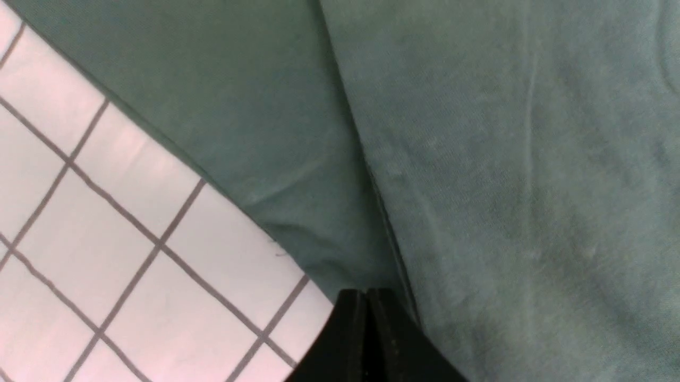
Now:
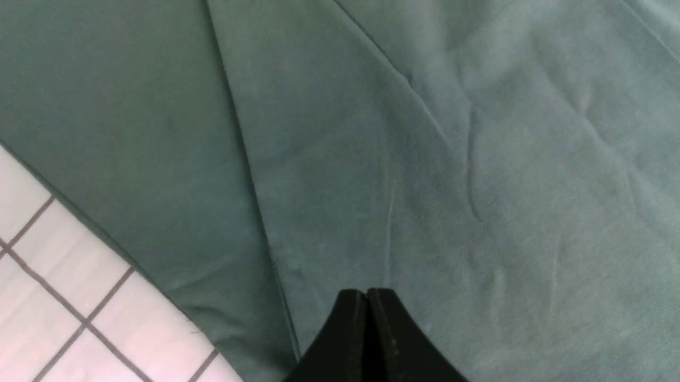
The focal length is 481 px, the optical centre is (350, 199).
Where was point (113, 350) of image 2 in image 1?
[193, 274]
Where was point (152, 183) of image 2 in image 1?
[214, 74]
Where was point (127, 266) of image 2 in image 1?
[197, 178]
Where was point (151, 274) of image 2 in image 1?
[224, 186]
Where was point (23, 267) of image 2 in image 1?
[88, 183]
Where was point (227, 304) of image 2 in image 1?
[315, 221]
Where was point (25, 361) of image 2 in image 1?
[103, 286]
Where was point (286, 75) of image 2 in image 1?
out of view
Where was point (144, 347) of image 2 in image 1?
[225, 271]
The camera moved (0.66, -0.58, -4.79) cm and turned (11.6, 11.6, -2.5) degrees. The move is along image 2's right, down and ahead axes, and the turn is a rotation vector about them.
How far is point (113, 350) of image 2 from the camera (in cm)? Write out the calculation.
In image 1: (193, 274)
Lens distortion: small
Corrected for the turn = (193, 274) rotated by (-11.6, -11.6, 2.5) degrees = (57, 381)
Disparity in x = 57 - 113 = -56 px
Pixels from centre = 57 - 350 = -293 px
Depth = (focal length · move right - pixels from centre · move ahead) / disparity = (481 · 0.66 - (-293) · (-4.79)) / (-56) = (317.46 - 1403.47) / (-56) = -1086.01 / (-56) = 19.4 cm
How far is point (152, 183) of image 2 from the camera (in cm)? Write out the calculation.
In image 1: (214, 74)
Lens distortion: small
Corrected for the turn = (214, 74) rotated by (-11.6, -11.6, 2.5) degrees = (111, 160)
Disparity in x = 111 - 152 = -41 px
Pixels from centre = 111 - 350 = -239 px
Depth = (focal length · move right - pixels from centre · move ahead) / disparity = (481 · 0.66 - (-239) · (-4.79)) / (-41) = (317.46 - 1144.81) / (-41) = -827.35 / (-41) = 20.2 cm
